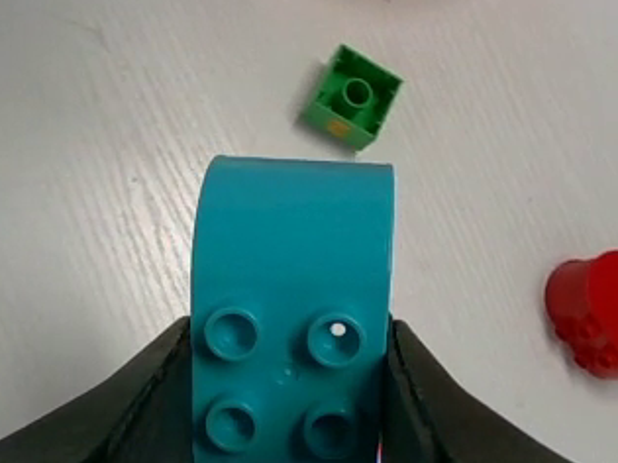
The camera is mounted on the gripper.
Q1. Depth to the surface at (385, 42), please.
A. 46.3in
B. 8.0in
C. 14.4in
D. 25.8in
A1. C. 14.4in

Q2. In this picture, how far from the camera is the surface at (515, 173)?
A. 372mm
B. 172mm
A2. A. 372mm

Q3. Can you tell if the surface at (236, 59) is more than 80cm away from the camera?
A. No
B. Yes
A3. A. No

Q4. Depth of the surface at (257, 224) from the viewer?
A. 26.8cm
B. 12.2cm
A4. B. 12.2cm

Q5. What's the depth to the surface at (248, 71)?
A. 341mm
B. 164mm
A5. A. 341mm

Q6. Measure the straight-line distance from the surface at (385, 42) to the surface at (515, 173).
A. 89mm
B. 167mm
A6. A. 89mm

